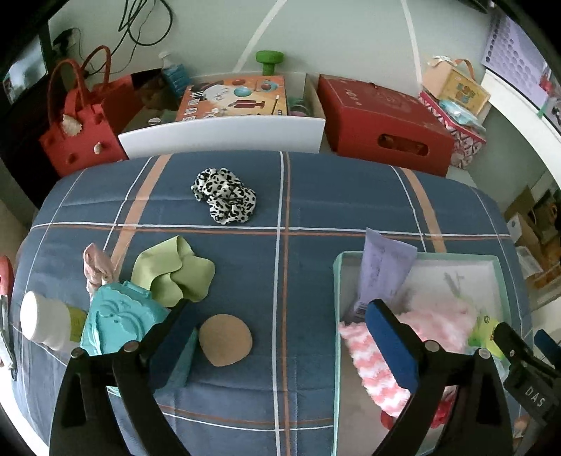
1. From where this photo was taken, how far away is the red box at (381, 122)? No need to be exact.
About 359 millimeters.
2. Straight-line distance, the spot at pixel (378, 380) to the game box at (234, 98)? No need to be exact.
About 502 millimeters.
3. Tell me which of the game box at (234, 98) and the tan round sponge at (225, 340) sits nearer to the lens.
The tan round sponge.
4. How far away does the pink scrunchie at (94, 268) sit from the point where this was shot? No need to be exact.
About 156 millimeters.
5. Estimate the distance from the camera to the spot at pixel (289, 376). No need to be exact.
About 171 millimeters.
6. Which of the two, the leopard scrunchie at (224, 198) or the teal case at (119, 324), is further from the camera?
The leopard scrunchie.
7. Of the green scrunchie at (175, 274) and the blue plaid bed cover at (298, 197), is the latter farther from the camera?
Yes.
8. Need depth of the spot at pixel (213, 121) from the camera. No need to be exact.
About 310 millimeters.
